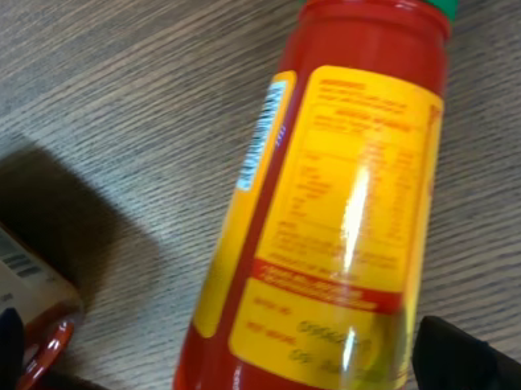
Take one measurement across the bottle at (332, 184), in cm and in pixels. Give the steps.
Physical size ≈ 4.7 cm
Opposite edges: (241, 172), (429, 197)
Size in the image = sqrt((429 - 241)^2 + (197 - 172)^2) = 190 px
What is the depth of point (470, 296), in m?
0.139
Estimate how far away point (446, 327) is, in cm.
8.5
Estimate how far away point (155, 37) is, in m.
0.162
